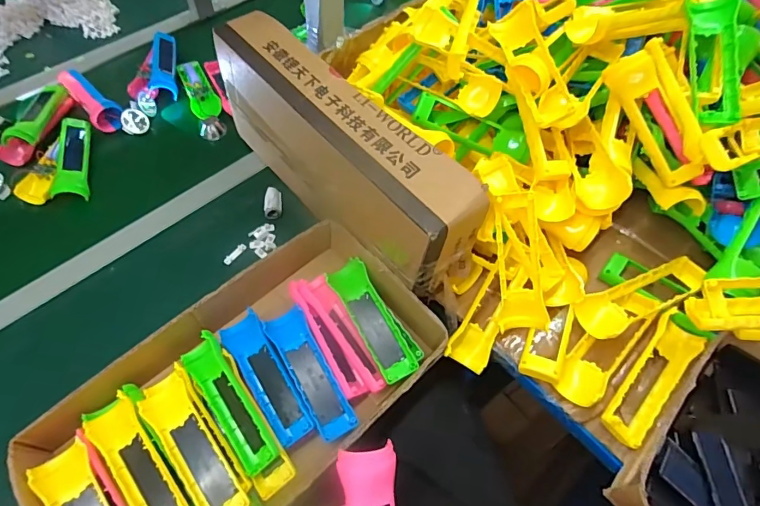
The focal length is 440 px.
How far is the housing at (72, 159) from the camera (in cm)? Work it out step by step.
Edges: (74, 118), (69, 193)
Actual size ≈ 12.2 cm
Apparent size = sqrt((74 - 69)^2 + (193 - 118)^2) = 75 px
Distance from the camera = focal length * actual size / apparent size = 440 * 12.2 / 75 = 71.6 cm
